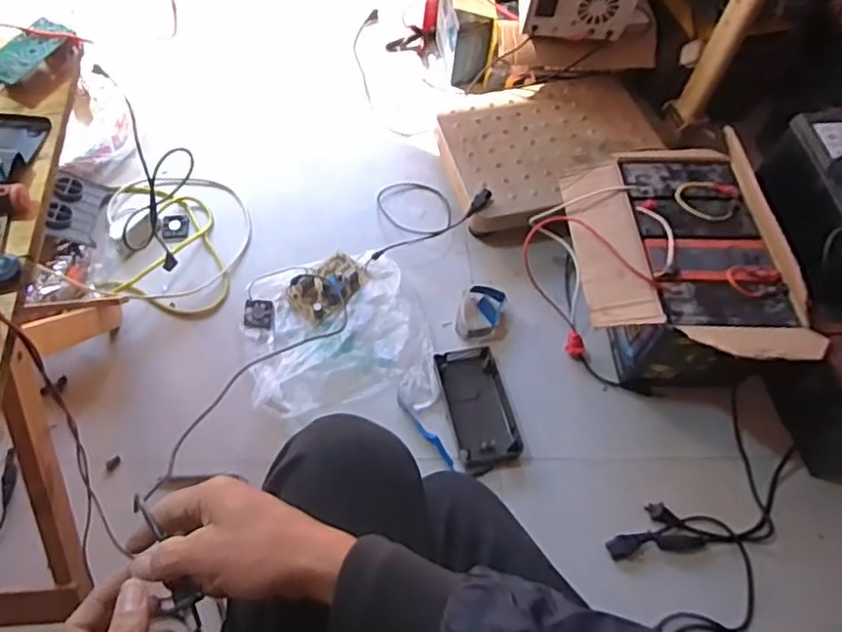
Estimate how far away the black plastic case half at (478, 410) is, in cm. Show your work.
Endpoints: (463, 348), (496, 468)
Actual span ≈ 20.2 cm
Span in pixels = √((496 - 463)² + (468 - 348)²) = 124 px
Focal length ≈ 630 px
Distance = focal length · actual span / span in pixels = 630 · 20.2 / 124 = 102.6 cm
